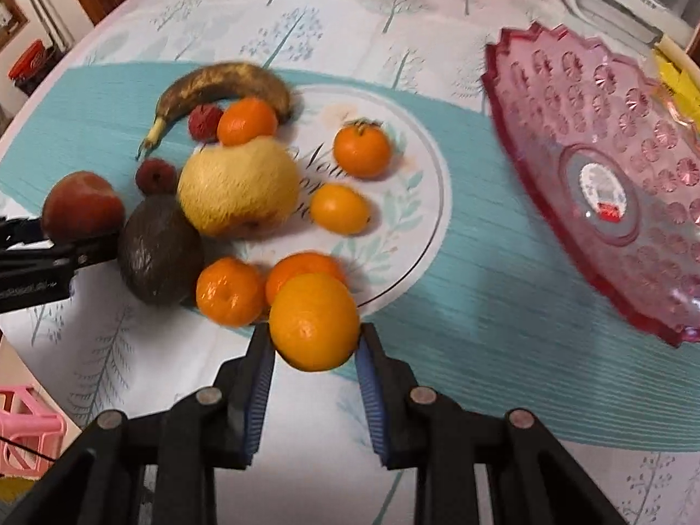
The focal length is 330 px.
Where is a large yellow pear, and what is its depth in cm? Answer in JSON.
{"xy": [238, 191], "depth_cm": 16.9}
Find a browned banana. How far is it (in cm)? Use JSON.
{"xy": [226, 79], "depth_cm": 25.7}
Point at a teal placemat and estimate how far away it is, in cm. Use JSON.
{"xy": [502, 326], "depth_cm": 17.9}
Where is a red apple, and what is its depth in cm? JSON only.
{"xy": [83, 206], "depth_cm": 17.7}
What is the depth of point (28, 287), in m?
0.116
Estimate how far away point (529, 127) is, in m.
0.199
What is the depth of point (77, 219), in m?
0.174
